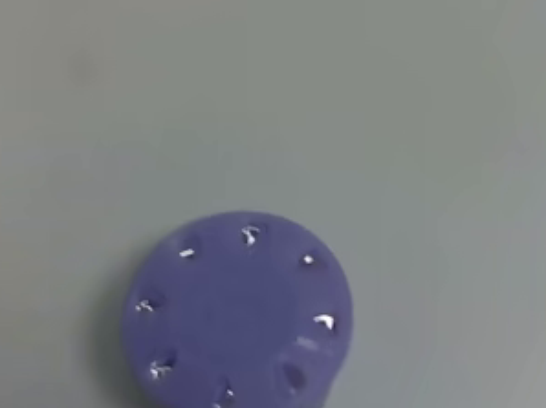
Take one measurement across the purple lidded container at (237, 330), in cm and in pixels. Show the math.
Real size: about 7.5 cm
Edge pixels: (132, 277), (337, 374)
Size in pixels = sqrt((337 - 132)^2 + (374 - 277)^2) = 227 px
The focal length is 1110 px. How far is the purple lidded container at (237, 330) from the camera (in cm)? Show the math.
Depth = focal length * real size / size in pixels = 1110 * 7.5 / 227 = 36.7 cm
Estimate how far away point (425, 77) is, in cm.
48.0
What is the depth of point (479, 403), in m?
0.414
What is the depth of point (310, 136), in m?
0.463
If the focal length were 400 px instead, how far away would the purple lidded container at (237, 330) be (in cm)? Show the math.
Depth = focal length * real size / size in pixels = 400 * 7.5 / 227 = 13.2 cm
